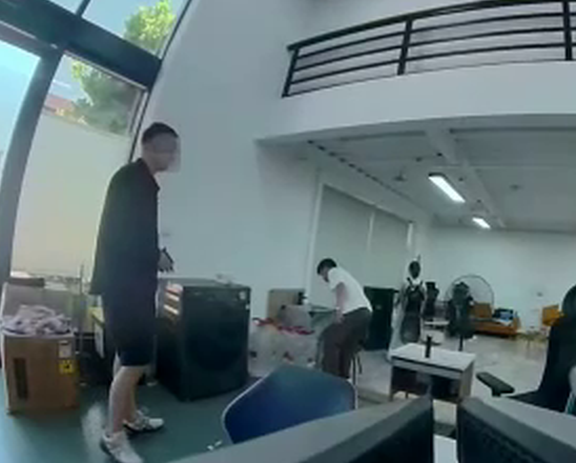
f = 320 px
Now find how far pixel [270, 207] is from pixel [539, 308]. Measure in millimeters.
4433 mm

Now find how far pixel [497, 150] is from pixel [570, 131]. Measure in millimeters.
894 mm

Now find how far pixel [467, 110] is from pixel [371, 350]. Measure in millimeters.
3791 mm

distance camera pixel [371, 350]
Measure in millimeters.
4587 mm

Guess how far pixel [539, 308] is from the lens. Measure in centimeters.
392.0 cm

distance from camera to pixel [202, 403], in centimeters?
232.1 cm

